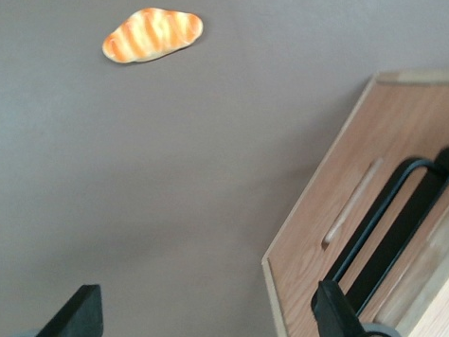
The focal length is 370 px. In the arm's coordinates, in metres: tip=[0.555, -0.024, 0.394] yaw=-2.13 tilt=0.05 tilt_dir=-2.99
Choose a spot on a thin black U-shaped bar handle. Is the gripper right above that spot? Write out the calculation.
Thin black U-shaped bar handle: pixel (447, 162)
Spot straight below the gripper: (215, 136)
Gap right in the picture ~ 0.186 m
Gap up in the picture ~ 0.017 m (measured parallel to the ground, though from here the point appears below the landing spot)
Picture right, in the arm's axes = (cos(yaw), sin(yaw)) = (cos(-2.13), sin(-2.13)) = (-0.531, -0.848)
Picture up, in the arm's axes = (-sin(yaw), cos(yaw)) = (0.848, -0.531)
Move = gap right * picture right + gap up * picture up = 0.186 * (-0.531, -0.848) + 0.017 * (0.848, -0.531) = (-0.084, -0.167) m
Target = tip + move = (0.555, -0.024) + (-0.084, -0.167) = (0.471, -0.191) m
Length of the move = sqrt((-0.084)**2 + (-0.167)**2) = 0.187 m
Lined up (within 0.02 m)? 0.187 >= 0.02, so no
